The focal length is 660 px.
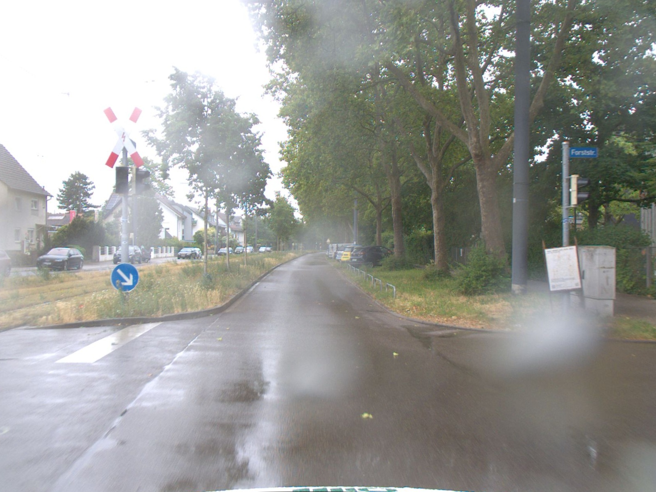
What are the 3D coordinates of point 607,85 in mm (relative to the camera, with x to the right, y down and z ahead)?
(7631, -4195, 18309)

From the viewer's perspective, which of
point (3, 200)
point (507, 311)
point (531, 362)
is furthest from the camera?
point (3, 200)

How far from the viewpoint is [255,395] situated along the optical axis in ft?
46.1

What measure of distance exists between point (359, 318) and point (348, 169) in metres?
24.5

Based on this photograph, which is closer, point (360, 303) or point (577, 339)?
point (577, 339)

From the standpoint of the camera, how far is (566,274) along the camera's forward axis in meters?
13.6

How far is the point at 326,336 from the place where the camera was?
474 inches

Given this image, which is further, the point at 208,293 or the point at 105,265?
the point at 208,293

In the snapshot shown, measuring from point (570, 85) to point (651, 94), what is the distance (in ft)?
14.4

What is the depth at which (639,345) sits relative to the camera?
12.2 metres

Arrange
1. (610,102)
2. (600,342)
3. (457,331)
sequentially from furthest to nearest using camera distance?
(610,102) → (457,331) → (600,342)

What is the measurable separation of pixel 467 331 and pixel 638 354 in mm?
3795

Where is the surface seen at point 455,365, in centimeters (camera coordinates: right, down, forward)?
(171, 153, 899)

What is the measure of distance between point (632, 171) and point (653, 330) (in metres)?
9.34

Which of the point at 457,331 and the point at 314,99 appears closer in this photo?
the point at 457,331

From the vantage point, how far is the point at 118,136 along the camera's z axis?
13.9m

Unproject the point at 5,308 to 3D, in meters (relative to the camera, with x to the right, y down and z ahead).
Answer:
(-8.04, 1.48, 16.34)

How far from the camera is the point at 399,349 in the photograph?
34.5 feet

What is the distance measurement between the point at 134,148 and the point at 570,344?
369 inches

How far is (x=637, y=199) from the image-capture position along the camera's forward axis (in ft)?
78.4

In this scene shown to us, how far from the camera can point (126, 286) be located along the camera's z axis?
1396 cm

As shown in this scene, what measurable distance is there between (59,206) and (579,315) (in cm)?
1107

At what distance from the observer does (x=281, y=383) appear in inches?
297
